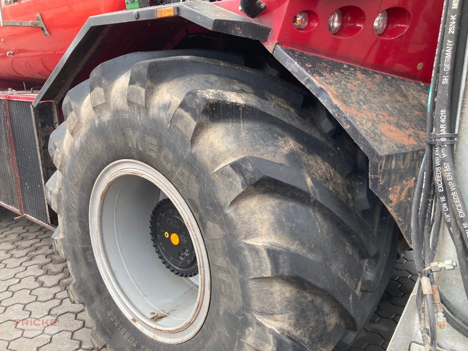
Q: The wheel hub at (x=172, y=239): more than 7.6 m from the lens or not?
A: no
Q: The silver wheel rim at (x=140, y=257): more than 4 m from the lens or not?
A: no
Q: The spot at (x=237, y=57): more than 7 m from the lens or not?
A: no
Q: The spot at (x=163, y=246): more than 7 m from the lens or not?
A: no
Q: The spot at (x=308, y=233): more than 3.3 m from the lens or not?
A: no
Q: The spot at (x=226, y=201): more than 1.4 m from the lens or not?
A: yes
